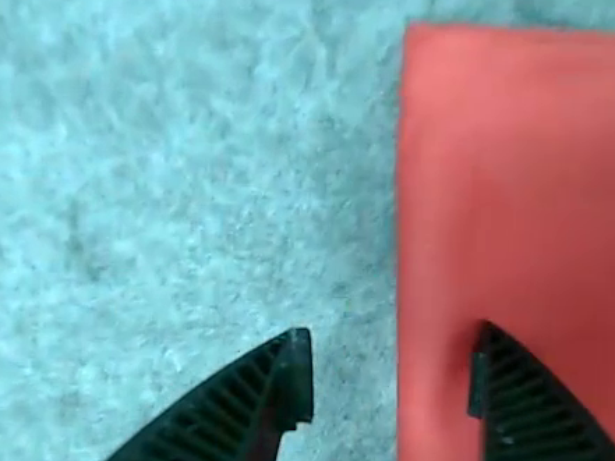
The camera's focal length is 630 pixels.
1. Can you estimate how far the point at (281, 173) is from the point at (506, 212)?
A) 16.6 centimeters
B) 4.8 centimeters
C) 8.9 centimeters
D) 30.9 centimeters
B)
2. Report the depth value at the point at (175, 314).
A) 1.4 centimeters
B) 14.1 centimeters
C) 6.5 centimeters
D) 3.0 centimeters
B)
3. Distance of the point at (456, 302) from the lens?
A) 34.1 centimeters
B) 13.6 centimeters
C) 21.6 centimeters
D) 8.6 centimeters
B)
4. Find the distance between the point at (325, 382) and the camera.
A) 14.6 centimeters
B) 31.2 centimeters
A)
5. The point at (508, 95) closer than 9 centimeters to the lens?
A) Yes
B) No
B)
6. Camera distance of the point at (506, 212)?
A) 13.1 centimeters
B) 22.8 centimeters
A)
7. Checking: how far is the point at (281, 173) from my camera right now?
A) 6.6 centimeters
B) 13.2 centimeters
B)
